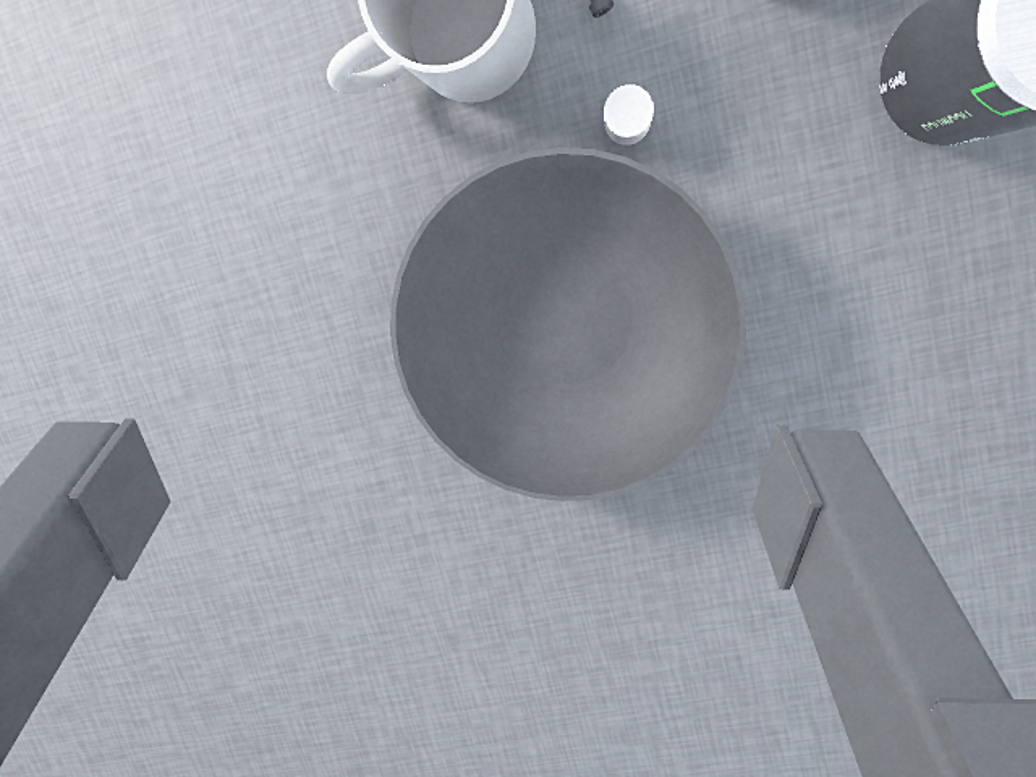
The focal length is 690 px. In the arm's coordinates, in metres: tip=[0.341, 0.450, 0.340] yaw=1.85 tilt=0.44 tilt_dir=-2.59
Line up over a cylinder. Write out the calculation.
Cylinder: at (628, 114)
Spot straight below the gripper: (577, 286)
Gap right in the picture ≈ 0.026 m
Gap up in the picture ≈ 0.090 m
Picture right, in the arm's axes = (cos(yaw), sin(yaw)) = (cos(1.85), sin(1.85)) = (-0.276, 0.961)
Picture up, in the arm's axes = (-sin(yaw), cos(yaw)) = (-0.961, -0.276)
Move = gap right × picture right + gap up × picture up = 0.026 × (-0.276, 0.961) + 0.090 × (-0.961, -0.276) = (-0.094, 0.000) m
Target = tip + move = (0.341, 0.450) + (-0.094, 0.000) = (0.247, 0.450) m
Length of the move = √((-0.094)² + 0.000²) = 0.094 m
Already lined up (within 0.02 m)? 0.094 ≥ 0.02, so no
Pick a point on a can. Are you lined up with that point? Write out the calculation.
Can: at (962, 70)
Spot straight below the gripper: (577, 286)
Gap right in the picture ≈ 0.158 m
Gap up in the picture ≈ 0.097 m
Picture right, in the arm's axes = (cos(yaw), sin(yaw)) = (cos(1.85), sin(1.85)) = (-0.276, 0.961)
Picture up, in the arm's axes = (-sin(yaw), cos(yaw)) = (-0.961, -0.276)
Move = gap right × picture right + gap up × picture up = 0.158 × (-0.276, 0.961) + 0.097 × (-0.961, -0.276) = (-0.137, 0.125) m
Target = tip + move = (0.341, 0.450) + (-0.137, 0.125) = (0.204, 0.575) m
Length of the move = √((-0.137)² + 0.125²) = 0.185 m
Lined up (within 0.02 m)? 0.185 ≥ 0.02, so no
